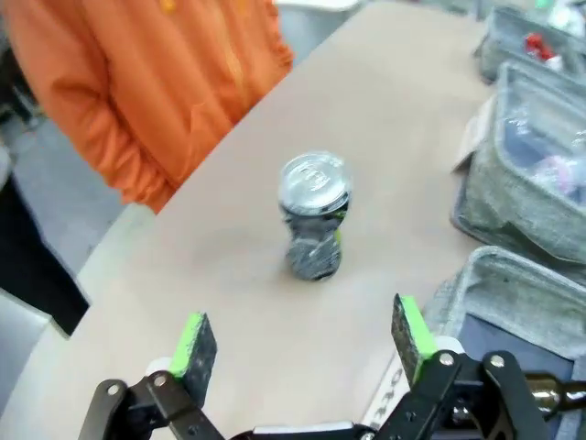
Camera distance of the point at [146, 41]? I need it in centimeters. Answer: 38.9 centimeters
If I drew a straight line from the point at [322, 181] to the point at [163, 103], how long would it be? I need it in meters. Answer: 0.348 meters
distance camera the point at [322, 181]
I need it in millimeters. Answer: 250 millimeters
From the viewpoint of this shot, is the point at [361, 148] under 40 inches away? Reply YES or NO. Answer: YES
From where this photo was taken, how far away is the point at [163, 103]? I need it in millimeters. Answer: 464 millimeters
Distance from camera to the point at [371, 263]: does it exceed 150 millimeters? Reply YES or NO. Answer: YES
